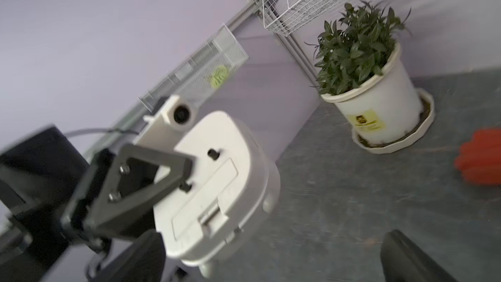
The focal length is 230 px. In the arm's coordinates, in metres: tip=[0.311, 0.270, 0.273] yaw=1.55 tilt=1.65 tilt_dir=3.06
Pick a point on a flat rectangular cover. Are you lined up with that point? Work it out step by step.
Flat rectangular cover: pixel (204, 198)
Going straight down, the gripper lands: below the picture
Error right in the picture ≈ -0.045 m
Error up in the picture ≈ 0.048 m
Picture right, in the arm's axes = (cos(yaw), sin(yaw)) = (cos(1.55), sin(1.55)) = (0.021, 1.000)
Picture up, in the arm's axes = (-sin(yaw), cos(yaw)) = (-1.000, 0.021)
Move = error right × picture right + error up × picture up = -0.045 × (0.021, 1.000) + 0.048 × (-1.000, 0.021) = (-0.049, -0.044) m
New position = tip + move = (0.311, 0.270) + (-0.049, -0.044) = (0.262, 0.226) m
Distance to move = √((-0.049)² + (-0.044)²) = 0.066 m
Lined up (within 0.02 m)? 0.066 ≥ 0.02, so no
